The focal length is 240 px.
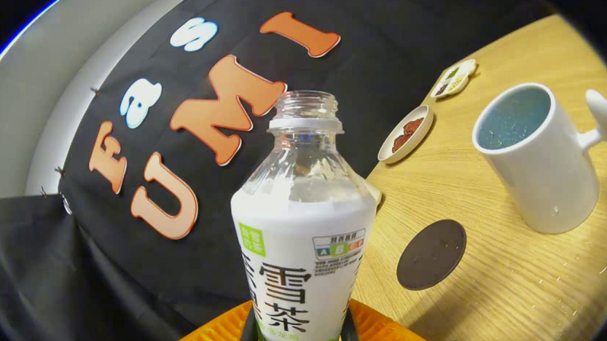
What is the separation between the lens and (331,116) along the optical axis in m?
0.09

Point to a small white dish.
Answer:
[406,134]

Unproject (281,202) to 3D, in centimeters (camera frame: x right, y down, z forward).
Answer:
(-0.7, 1.2, 7.6)

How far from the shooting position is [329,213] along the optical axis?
7.4 cm

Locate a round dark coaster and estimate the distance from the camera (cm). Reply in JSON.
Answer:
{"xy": [431, 254], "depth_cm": 20.8}

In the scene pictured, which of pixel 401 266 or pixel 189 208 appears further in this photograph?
pixel 189 208

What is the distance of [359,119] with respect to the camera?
0.68 meters

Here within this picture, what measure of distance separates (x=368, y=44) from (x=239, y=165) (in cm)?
62.4

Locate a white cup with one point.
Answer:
(538, 160)

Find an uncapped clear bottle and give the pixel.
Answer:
(299, 251)

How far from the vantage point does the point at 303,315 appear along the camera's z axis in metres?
0.08

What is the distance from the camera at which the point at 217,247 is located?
710 mm

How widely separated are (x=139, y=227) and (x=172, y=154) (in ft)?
1.18

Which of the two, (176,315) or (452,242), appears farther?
(176,315)

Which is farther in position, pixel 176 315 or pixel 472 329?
pixel 176 315

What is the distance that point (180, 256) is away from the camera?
72.1 cm

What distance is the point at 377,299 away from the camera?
0.23 metres

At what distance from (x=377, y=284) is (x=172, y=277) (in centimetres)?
81.8

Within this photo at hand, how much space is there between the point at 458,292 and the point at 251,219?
0.592 feet

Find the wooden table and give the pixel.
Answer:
(527,295)

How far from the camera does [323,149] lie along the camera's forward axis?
3.55 inches

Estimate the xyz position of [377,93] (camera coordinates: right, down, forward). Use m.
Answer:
(0.224, -0.276, 0.676)
